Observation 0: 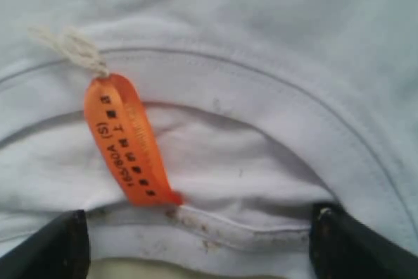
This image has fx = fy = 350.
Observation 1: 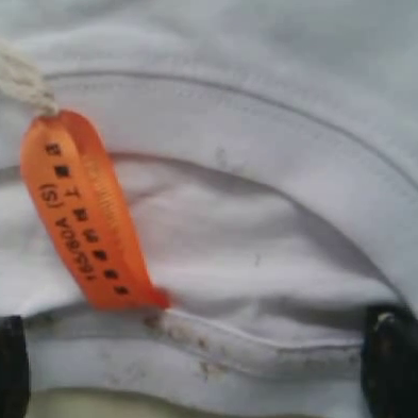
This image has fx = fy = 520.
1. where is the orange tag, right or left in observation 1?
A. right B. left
B.
